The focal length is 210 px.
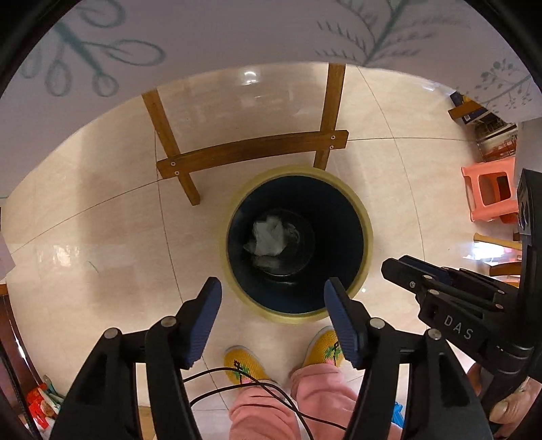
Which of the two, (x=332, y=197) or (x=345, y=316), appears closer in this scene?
(x=345, y=316)

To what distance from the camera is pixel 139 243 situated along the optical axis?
50.7 centimetres

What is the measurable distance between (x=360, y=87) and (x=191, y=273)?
0.830 metres

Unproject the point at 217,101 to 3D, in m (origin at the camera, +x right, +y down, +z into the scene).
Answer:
(-0.162, -0.394, 0.544)

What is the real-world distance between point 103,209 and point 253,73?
66.1 cm

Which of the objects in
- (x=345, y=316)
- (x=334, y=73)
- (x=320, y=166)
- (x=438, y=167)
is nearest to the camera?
(x=345, y=316)

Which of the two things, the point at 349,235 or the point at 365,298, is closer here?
the point at 349,235

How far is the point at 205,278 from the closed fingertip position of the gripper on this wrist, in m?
0.428

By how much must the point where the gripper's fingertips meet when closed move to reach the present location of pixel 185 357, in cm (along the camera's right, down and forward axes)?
(-3.1, 1.3, -6.9)

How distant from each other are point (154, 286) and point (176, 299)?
0.251 feet

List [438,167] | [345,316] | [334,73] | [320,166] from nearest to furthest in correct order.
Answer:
[345,316] → [334,73] → [320,166] → [438,167]

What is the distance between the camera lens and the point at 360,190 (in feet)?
1.814

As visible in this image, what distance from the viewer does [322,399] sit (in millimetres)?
336

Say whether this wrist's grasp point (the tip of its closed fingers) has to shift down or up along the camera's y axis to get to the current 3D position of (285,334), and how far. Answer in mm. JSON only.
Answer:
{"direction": "down", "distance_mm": 250}

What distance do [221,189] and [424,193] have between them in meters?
0.667

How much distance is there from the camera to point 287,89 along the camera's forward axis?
561 mm

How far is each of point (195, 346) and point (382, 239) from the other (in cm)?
59.7

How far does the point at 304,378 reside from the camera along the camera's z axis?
42.7 cm

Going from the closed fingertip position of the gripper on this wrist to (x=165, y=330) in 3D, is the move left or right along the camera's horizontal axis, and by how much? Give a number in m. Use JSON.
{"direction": "left", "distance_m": 0.041}

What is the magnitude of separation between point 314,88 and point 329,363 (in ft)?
2.743

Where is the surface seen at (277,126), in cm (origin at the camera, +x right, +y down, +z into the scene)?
(2.1, -29.7, 55.2)

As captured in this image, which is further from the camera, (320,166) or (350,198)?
(320,166)

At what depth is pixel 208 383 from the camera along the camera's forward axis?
489mm

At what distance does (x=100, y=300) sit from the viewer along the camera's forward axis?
48.5 cm

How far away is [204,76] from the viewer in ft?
1.787

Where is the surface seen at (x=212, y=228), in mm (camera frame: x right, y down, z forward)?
(-148, -2, 522)

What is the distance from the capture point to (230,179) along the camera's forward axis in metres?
0.533
